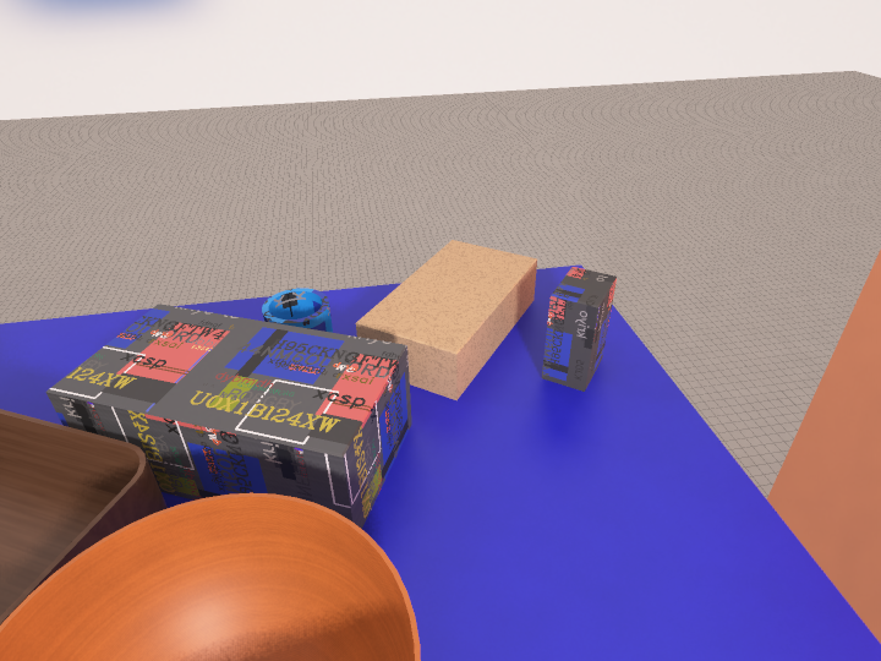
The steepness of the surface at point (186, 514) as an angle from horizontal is 89 degrees.
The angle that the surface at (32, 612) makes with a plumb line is 1 degree.
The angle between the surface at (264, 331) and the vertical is 90 degrees.
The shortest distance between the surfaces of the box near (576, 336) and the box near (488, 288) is 3.4 cm.
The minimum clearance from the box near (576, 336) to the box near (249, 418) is 8.1 cm.
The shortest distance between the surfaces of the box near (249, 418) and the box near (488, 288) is 2.7 cm.
